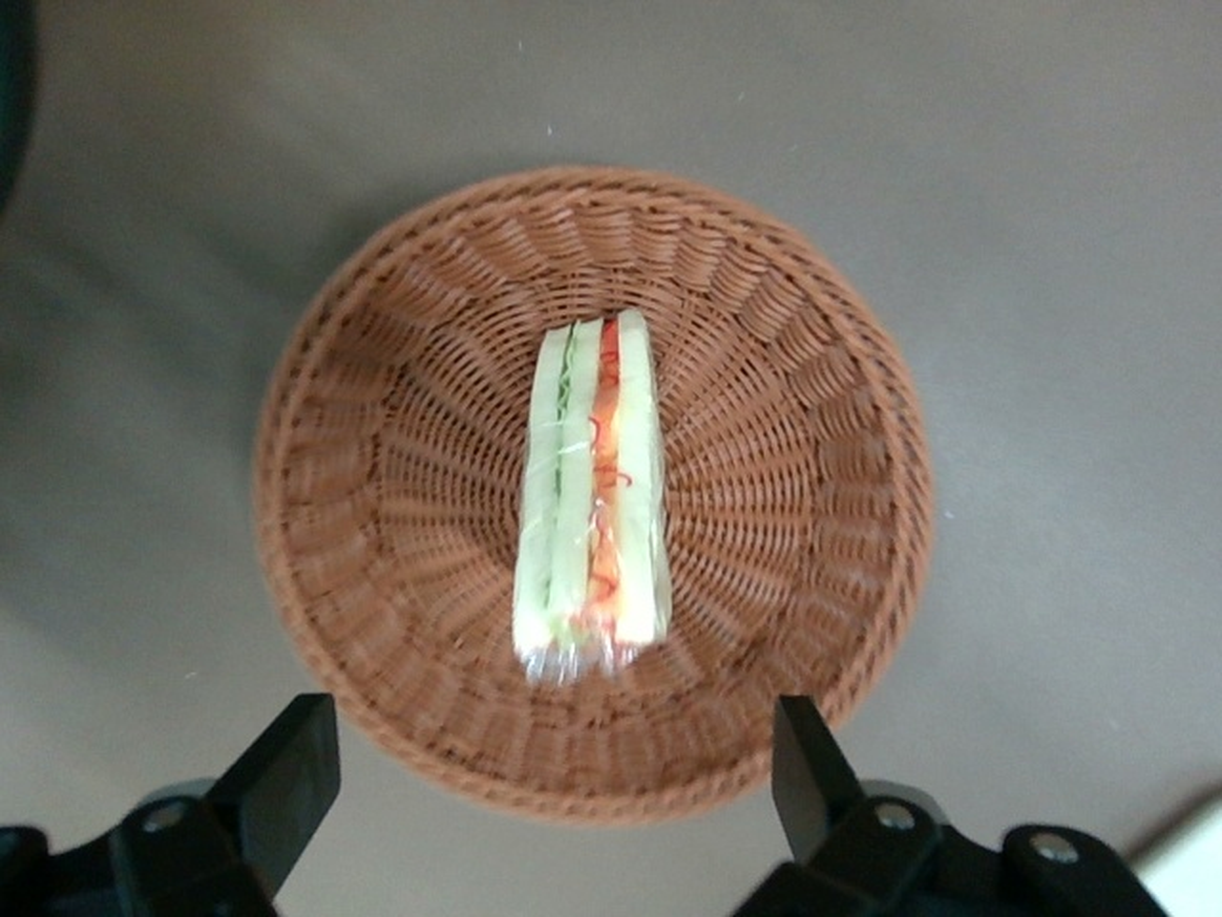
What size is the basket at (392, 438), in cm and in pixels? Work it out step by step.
Real span ~ 29.1 cm
Opposite edges: (256, 495), (930, 495)
Apparent span = 930 - 256 = 674 px
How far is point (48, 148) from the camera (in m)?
0.345
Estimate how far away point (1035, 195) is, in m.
0.335
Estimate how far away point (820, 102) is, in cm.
33.1
